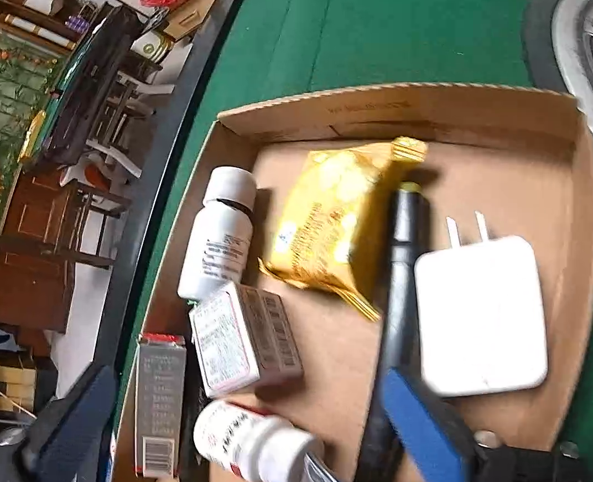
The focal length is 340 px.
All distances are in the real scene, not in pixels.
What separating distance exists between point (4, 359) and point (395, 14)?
3.153 meters

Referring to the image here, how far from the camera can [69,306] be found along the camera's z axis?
7.409 ft

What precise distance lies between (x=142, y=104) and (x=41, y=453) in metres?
2.599

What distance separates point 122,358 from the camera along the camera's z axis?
243 millimetres

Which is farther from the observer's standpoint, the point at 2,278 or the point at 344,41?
the point at 2,278

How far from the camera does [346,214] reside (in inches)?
4.89

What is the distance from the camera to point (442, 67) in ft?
0.486

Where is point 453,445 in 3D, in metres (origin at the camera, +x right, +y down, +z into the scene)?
(0.041, 0.048, 0.066)

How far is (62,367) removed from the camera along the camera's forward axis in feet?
6.880

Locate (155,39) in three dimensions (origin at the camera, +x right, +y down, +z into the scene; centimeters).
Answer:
(-109.3, -172.0, 230.3)

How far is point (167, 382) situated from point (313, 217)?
0.122 m

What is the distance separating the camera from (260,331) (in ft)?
0.458

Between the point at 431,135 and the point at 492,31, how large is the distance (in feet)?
0.271

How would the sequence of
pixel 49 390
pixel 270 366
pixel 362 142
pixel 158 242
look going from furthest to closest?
pixel 49 390 → pixel 158 242 → pixel 362 142 → pixel 270 366

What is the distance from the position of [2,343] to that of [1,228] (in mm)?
1000

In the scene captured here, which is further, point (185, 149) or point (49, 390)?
point (49, 390)

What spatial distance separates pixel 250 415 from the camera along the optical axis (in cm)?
13.1

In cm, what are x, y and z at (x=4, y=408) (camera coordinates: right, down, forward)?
(-237.2, 136.6, 176.5)

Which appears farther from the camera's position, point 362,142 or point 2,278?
point 2,278

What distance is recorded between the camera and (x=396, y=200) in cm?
12.9

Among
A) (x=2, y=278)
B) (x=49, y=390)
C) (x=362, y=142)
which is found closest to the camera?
(x=362, y=142)

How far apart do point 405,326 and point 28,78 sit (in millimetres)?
3296

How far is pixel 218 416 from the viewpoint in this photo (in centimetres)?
13.5
